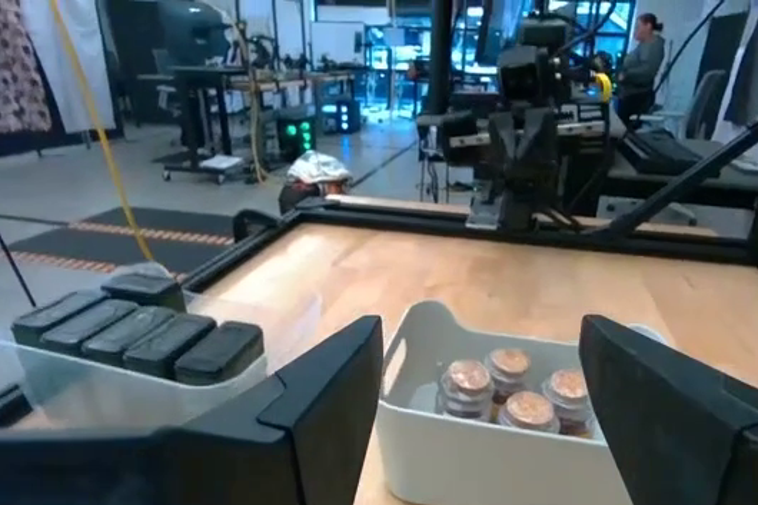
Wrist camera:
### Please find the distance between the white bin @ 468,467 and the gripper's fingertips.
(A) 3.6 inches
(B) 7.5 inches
(B)

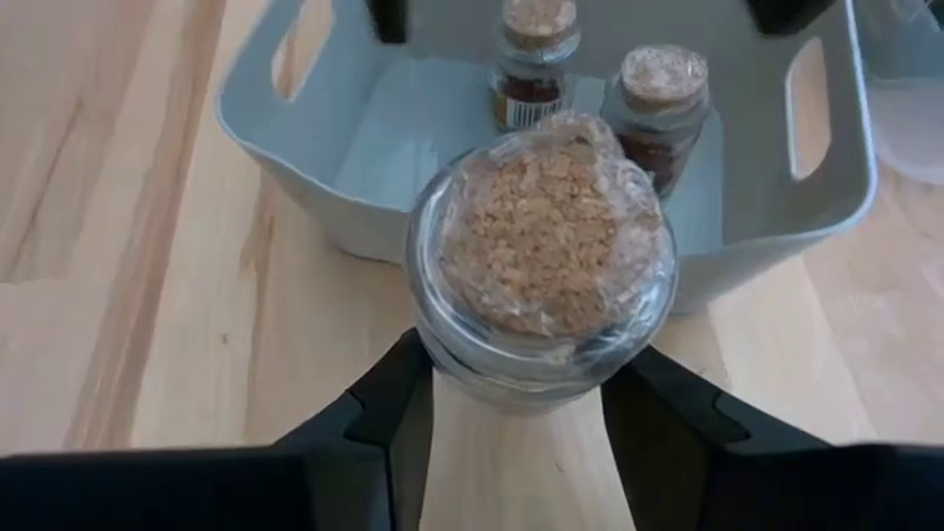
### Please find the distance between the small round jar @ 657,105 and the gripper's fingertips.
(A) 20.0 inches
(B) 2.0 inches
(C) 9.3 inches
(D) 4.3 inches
(D)

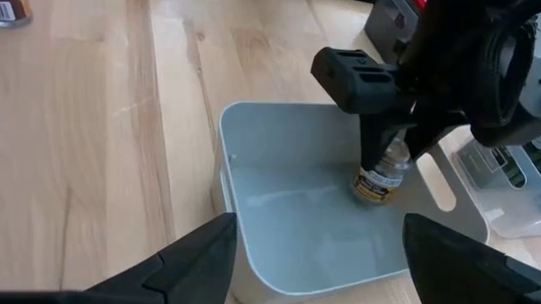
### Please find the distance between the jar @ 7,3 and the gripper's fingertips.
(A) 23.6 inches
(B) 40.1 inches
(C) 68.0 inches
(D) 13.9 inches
(D)

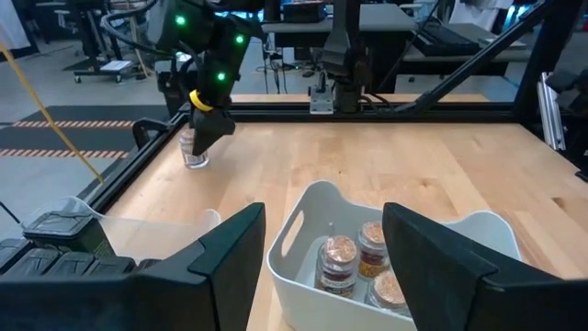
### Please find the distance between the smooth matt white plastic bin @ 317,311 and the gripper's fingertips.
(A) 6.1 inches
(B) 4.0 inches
(A)

